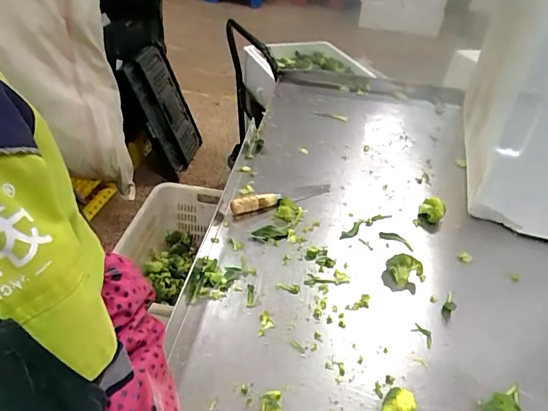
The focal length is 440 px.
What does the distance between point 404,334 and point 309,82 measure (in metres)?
0.738

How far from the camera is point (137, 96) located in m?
1.864

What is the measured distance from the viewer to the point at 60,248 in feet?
0.679

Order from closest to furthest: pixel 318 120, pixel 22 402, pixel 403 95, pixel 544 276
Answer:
pixel 22 402 < pixel 544 276 < pixel 318 120 < pixel 403 95

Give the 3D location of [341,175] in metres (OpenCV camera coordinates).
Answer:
(0.135, -0.060, 0.881)

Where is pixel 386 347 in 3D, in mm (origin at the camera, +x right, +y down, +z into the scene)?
(148, 186, 584)

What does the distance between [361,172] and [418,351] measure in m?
0.394

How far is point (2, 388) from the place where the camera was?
7.49 inches

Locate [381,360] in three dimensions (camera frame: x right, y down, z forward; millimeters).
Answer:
(137, 198, 569)

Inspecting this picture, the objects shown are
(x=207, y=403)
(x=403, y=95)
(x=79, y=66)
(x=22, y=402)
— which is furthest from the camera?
(x=79, y=66)

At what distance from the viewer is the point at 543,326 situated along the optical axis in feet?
2.101

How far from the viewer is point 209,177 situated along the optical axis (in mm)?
2073

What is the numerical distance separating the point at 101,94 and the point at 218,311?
111.5cm

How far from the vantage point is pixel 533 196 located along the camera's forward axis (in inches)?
28.60

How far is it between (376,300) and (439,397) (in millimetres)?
151

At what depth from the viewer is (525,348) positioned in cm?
60.8

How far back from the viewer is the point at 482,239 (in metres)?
0.779

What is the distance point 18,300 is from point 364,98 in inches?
41.93

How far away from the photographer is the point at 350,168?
2.937ft

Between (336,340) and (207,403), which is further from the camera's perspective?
(336,340)

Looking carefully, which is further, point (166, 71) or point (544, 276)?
point (166, 71)

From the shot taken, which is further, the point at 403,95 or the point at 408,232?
the point at 403,95

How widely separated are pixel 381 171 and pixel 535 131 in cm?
28.5
